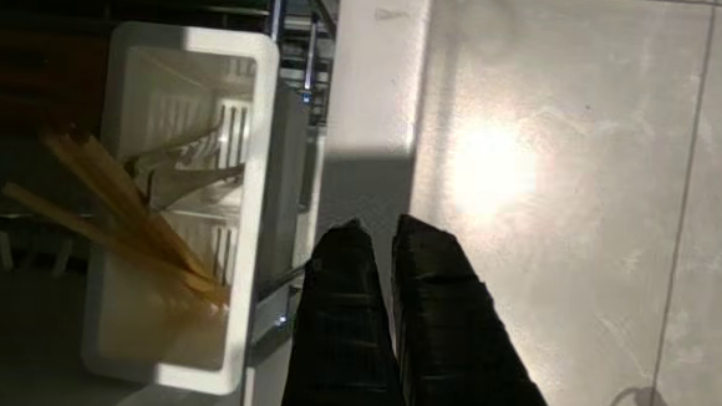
<question>The point at column 529, row 236: less than 23 inches from camera?</question>
<answer>No</answer>
<question>The point at column 558, row 245: less than 70 inches from camera?</question>
<answer>Yes</answer>
<question>The point at column 569, row 31: less than 15 inches from camera?</question>
<answer>No</answer>
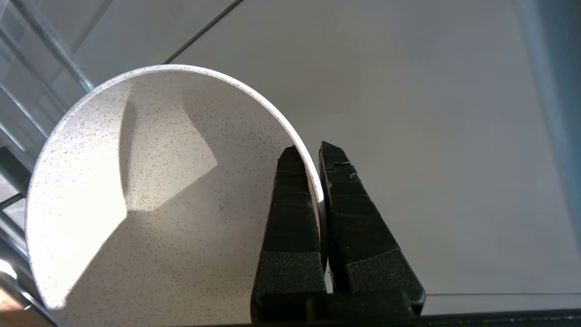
<question>The speckled cream-white bowl located at column 150, row 195: less than 10 inches from camera?</question>
<answer>Yes</answer>
<question>The point at column 164, row 298: less than 3 inches from camera?</question>
<answer>No</answer>
<question>The point at column 136, row 285: less than 3.3 inches from camera?</question>
<answer>No</answer>
